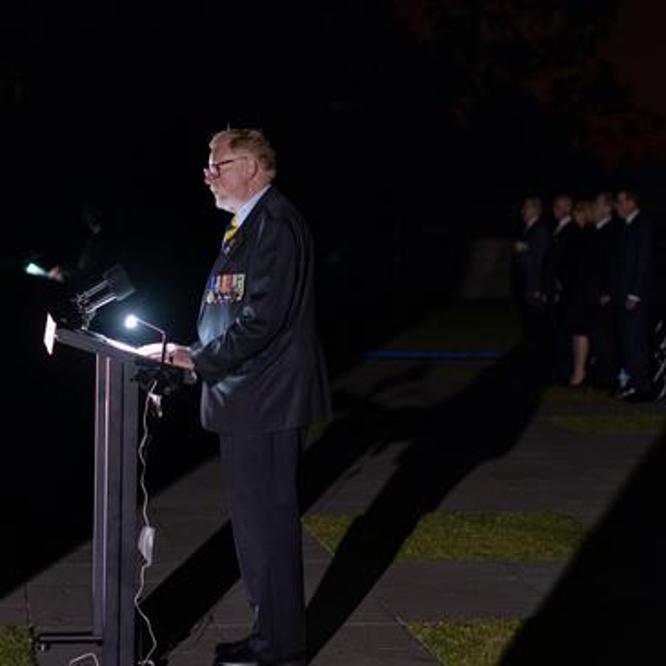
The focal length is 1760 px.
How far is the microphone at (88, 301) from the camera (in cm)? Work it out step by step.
Edge pixels: (59, 327), (129, 275)
Actual size parallel to the image plane ≈ 28.5 cm
Size in the image = √((129 - 59)² + (327 - 275)²) = 87 px
Depth = focal length · actual size / size in the image = 1760 · 28.5 / 87 = 576.6 cm
